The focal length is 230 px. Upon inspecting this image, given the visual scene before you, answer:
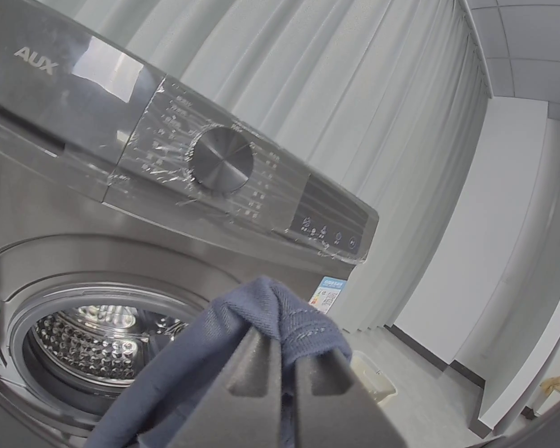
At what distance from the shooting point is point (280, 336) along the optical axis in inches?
2.68

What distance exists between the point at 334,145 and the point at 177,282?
0.887 meters

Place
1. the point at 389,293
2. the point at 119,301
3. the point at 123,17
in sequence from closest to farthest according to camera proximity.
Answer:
the point at 119,301 < the point at 123,17 < the point at 389,293

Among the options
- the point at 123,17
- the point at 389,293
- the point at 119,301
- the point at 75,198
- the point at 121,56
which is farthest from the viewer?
the point at 389,293

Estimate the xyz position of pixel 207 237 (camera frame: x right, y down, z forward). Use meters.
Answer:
(-0.074, 0.015, 0.234)

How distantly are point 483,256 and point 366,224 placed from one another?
2264 mm

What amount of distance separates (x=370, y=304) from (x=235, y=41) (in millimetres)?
1905

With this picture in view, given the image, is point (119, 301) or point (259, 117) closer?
point (119, 301)

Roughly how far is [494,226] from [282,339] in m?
2.616

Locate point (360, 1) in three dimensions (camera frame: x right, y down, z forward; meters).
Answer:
(0.369, -0.987, 0.718)

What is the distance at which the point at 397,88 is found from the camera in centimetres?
102.2

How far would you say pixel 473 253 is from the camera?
182.9 cm

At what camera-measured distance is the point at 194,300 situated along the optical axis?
10.82 inches

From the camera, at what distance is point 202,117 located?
7.47 inches

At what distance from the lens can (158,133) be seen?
0.172 metres

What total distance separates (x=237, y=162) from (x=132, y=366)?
60.8 cm

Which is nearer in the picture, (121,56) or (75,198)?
(121,56)

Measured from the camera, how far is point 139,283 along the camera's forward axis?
23.2 cm

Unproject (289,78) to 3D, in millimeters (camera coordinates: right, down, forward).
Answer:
(34, -522, 734)

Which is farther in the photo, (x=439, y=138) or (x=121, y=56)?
(x=439, y=138)

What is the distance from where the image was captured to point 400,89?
1.032 meters

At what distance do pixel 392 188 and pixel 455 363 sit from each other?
1939 millimetres

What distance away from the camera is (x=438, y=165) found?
1543 mm
